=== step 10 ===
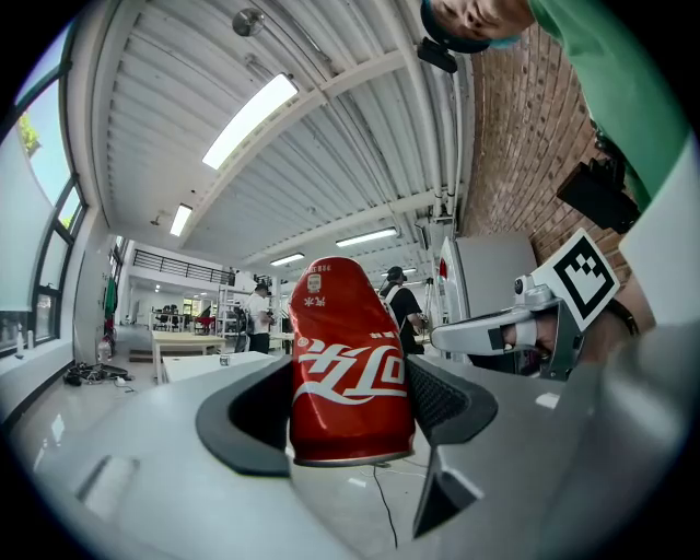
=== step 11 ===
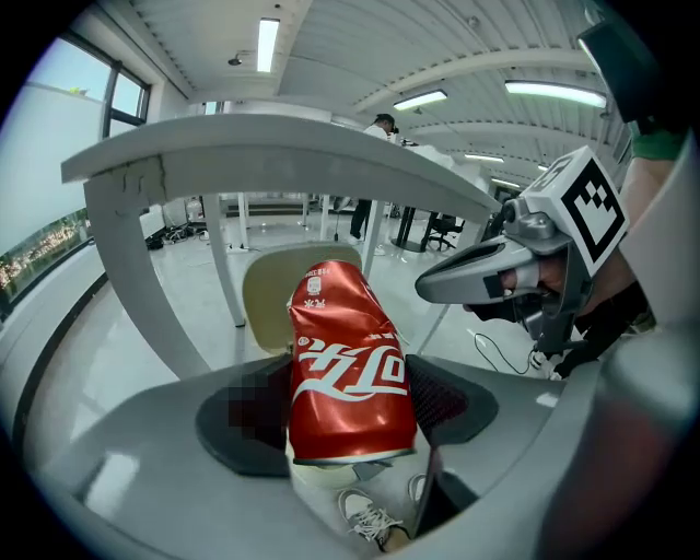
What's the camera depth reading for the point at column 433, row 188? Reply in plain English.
The depth is 0.2 meters.
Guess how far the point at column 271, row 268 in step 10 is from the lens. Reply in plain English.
Close to 4.9 meters.
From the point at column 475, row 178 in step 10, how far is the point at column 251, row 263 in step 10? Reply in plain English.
It's about 5.1 meters.
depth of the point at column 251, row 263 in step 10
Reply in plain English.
Estimated at 4.3 meters.
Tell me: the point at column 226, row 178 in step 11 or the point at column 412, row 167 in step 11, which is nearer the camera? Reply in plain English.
Going with the point at column 226, row 178 in step 11.
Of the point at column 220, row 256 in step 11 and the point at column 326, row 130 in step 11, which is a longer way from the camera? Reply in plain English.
That would be the point at column 220, row 256 in step 11.
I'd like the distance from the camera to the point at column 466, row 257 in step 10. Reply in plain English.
It's 0.8 meters away.
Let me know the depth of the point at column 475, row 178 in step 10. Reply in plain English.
The point at column 475, row 178 in step 10 sits about 1.4 meters away.
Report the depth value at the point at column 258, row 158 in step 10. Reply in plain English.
The point at column 258, row 158 in step 10 sits about 1.5 meters away.
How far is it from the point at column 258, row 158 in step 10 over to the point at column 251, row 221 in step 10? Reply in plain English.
It comes to 1.5 meters.
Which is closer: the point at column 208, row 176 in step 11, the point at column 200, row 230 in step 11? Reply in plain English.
The point at column 208, row 176 in step 11, by the look of it.
